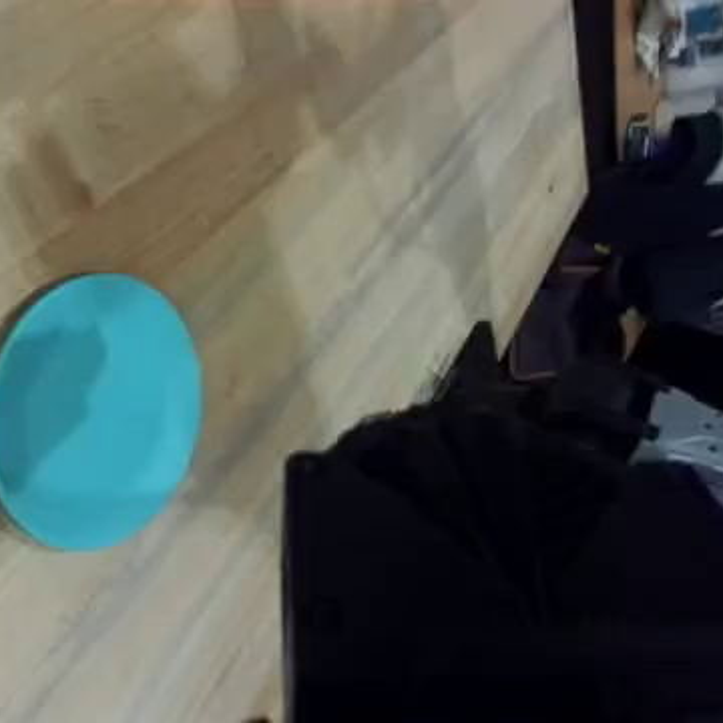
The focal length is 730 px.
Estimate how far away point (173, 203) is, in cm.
34.1
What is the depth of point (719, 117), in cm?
132.7
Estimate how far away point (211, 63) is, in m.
0.355
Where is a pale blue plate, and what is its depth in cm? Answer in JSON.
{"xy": [93, 414], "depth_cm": 30.3}
